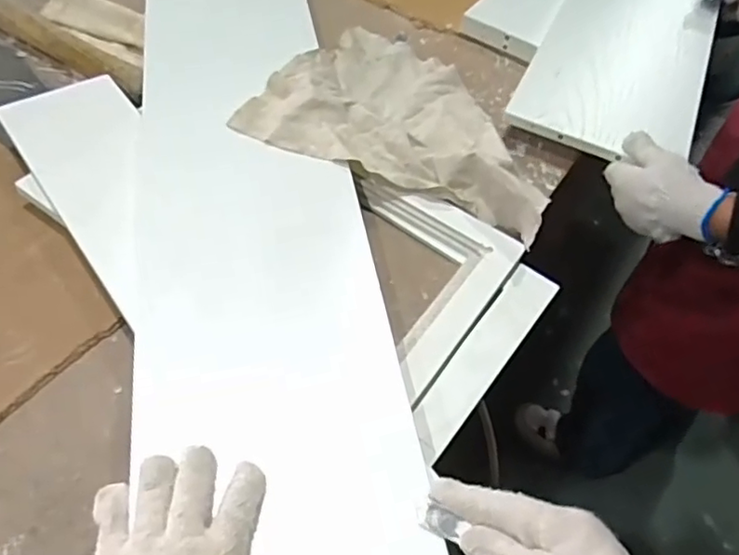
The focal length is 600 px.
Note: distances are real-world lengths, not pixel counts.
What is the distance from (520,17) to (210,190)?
1.628 ft

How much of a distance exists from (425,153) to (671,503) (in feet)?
3.44

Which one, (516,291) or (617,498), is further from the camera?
(617,498)

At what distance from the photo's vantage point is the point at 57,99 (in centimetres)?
64.2

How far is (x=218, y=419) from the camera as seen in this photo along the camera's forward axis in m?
0.45

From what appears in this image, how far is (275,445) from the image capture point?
441mm

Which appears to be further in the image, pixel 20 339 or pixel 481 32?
pixel 481 32

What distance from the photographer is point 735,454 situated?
1.48 m

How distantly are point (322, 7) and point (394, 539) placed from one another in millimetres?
712

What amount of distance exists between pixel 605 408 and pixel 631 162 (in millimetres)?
612

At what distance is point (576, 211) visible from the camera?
1.62 metres

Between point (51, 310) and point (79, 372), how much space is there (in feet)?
0.24

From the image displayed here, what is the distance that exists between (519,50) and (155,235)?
53.4cm

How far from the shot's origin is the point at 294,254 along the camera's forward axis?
1.778 ft

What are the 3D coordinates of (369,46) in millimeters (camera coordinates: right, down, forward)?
(1, -304, 794)

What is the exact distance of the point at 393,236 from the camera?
2.021 feet

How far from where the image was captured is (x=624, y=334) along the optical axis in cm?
86.6

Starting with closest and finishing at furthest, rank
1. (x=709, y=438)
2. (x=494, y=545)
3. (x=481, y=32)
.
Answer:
1. (x=494, y=545)
2. (x=481, y=32)
3. (x=709, y=438)

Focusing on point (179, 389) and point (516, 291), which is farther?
point (516, 291)

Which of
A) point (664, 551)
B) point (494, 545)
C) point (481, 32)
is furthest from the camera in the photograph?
point (664, 551)

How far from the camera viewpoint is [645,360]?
848mm

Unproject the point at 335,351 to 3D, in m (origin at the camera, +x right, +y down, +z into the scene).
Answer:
(-0.028, 0.060, 0.489)

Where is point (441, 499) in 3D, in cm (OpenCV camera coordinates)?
(4.8, 14.7, 39.9)
